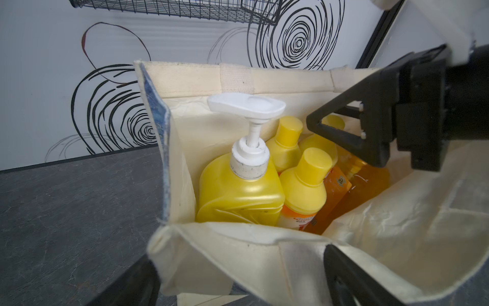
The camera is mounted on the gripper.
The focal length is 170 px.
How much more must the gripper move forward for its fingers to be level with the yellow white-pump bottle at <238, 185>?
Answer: Approx. 64 mm.
